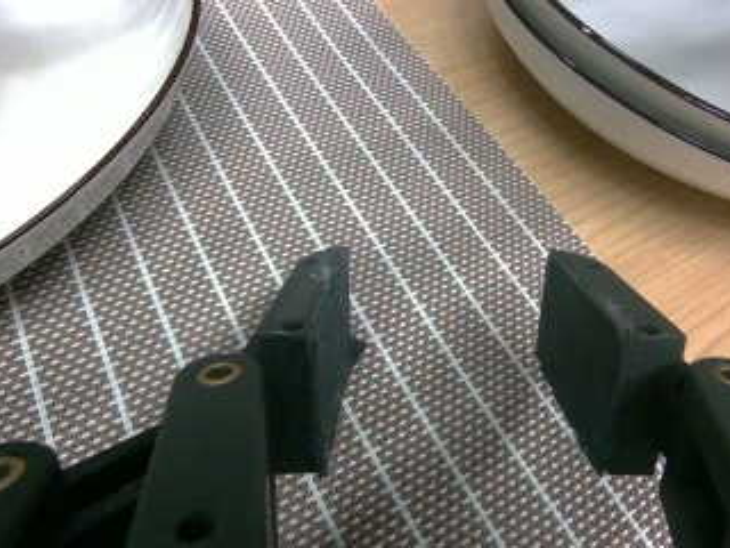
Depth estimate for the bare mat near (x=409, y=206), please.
Depth: 13.0 centimeters.
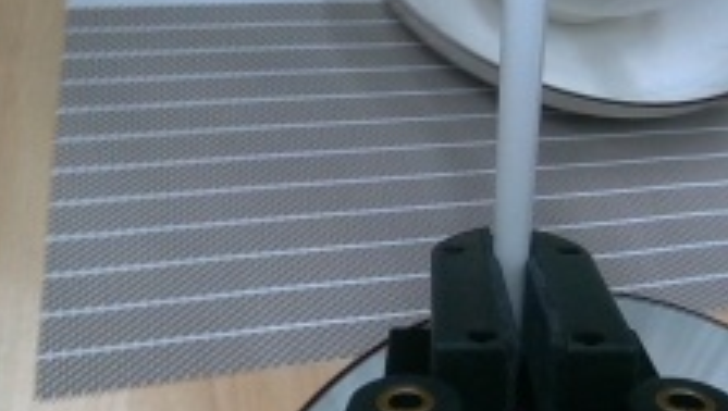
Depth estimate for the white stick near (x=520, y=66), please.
Depth: 9.2 centimeters.
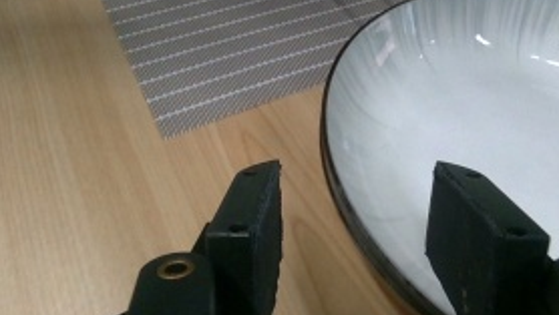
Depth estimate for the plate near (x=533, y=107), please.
Depth: 19.2 centimeters.
